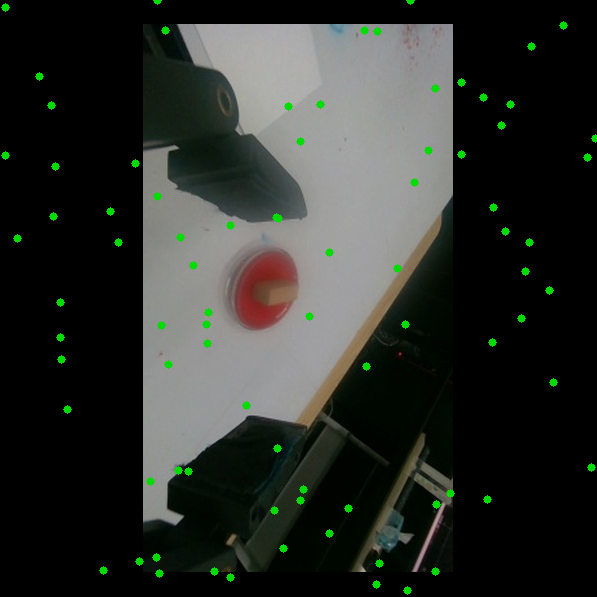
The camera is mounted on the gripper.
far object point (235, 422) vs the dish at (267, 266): point (235, 422)
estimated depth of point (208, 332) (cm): 24.5
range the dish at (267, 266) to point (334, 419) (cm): 169.0
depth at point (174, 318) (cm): 21.6
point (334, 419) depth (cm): 173.1
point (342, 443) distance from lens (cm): 160.5
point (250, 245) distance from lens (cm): 24.8
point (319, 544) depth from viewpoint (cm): 138.4
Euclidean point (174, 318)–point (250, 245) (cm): 8.8
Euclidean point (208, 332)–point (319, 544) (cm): 166.0
